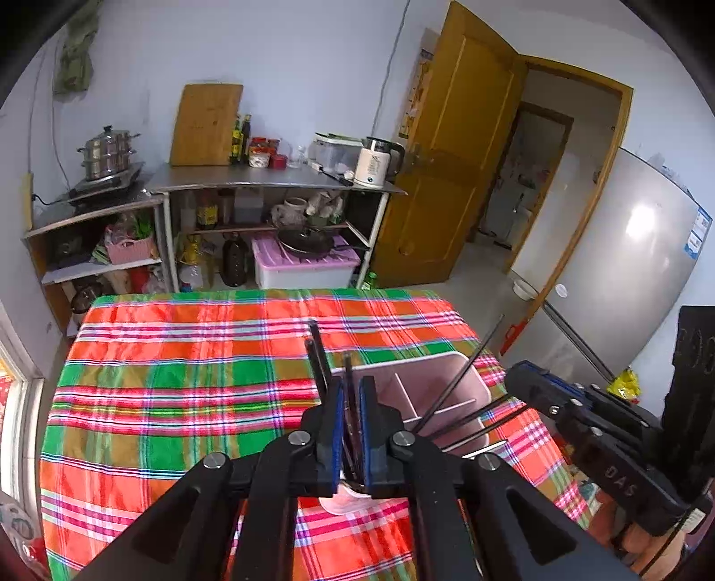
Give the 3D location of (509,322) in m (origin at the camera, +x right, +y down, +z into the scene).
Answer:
(1.245, 0.241, 1.990)

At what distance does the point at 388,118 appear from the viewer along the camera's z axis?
1488mm

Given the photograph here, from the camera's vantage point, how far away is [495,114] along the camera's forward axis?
1.355 metres

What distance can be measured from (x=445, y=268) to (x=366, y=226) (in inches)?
35.29

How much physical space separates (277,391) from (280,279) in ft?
3.403

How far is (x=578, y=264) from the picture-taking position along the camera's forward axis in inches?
32.56

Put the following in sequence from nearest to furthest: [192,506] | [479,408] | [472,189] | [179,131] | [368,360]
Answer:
1. [192,506]
2. [479,408]
3. [368,360]
4. [179,131]
5. [472,189]

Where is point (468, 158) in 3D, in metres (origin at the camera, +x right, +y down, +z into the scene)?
(0.698, -0.852, 1.502)

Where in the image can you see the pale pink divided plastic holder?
(441, 385)

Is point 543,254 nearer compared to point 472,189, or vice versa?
point 472,189

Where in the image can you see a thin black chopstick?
[350, 394]

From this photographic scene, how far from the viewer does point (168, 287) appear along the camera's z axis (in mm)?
1031

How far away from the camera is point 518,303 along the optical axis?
232.7cm

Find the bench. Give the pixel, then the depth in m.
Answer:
(179, 380), 0.282 m

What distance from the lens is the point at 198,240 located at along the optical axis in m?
1.314

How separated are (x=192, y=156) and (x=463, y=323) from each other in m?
1.389

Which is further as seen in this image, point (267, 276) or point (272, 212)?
point (272, 212)

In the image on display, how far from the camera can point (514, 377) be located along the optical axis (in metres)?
0.140

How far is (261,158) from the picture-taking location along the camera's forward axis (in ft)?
3.941

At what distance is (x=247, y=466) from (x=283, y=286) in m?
1.313
